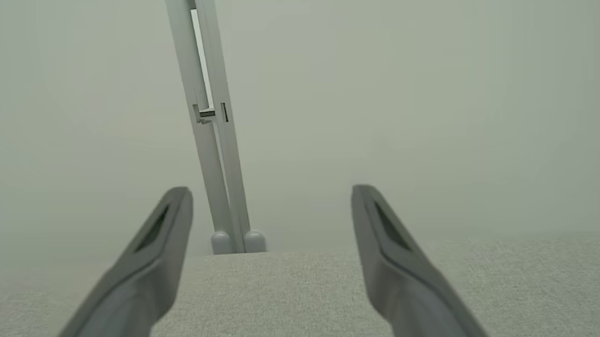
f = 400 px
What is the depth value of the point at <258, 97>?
72 cm
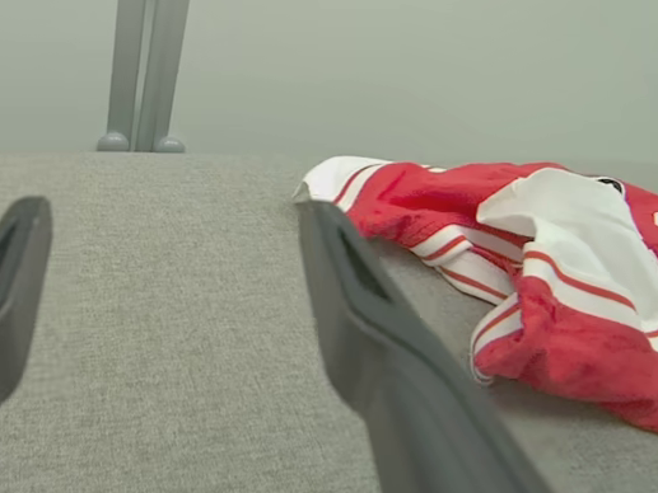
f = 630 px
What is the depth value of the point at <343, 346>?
9 cm
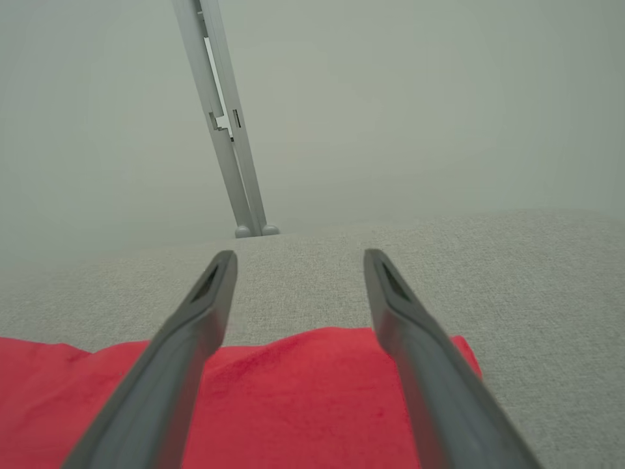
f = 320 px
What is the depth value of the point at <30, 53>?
60 cm
